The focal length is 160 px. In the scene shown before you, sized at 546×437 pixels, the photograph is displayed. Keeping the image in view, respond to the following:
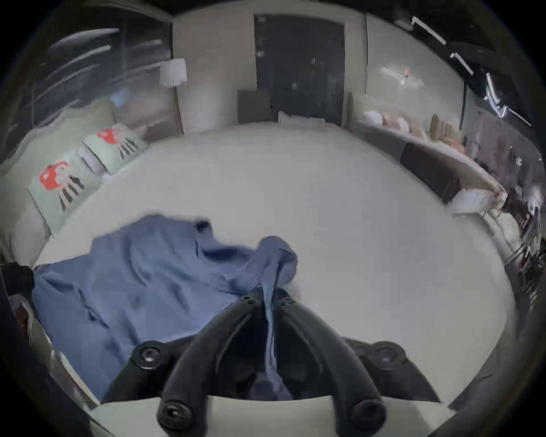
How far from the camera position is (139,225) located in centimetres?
26.5

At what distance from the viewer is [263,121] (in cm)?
163.1

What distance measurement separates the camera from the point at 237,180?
1.273ft

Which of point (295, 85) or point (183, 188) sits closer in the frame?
point (183, 188)

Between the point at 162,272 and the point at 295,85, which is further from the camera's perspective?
the point at 295,85

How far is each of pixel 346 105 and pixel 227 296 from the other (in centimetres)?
319.2

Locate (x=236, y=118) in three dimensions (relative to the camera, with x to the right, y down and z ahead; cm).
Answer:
(-59.7, -165.9, 229.7)

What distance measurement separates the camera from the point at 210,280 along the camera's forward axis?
16.6cm

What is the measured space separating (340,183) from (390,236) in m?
0.180

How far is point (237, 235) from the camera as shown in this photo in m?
0.251

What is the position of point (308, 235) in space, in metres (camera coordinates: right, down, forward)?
(0.055, 0.026, 0.248)

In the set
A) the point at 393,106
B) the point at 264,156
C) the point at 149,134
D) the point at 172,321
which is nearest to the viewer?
the point at 172,321

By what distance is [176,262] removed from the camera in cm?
18.1

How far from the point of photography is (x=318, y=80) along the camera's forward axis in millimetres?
1925

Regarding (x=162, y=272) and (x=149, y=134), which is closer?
(x=162, y=272)

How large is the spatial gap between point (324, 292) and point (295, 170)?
32.9 centimetres

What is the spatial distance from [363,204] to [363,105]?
280.5cm

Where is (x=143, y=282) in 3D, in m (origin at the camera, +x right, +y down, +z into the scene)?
(-0.170, 0.082, 0.157)

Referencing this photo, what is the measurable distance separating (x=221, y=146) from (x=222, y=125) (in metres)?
2.203

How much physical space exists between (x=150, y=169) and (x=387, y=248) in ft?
2.715

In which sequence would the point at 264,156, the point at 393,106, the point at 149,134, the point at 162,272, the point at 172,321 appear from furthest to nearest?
the point at 393,106 → the point at 149,134 → the point at 264,156 → the point at 162,272 → the point at 172,321

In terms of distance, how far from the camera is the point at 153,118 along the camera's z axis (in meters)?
1.513

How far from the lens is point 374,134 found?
172.4 cm
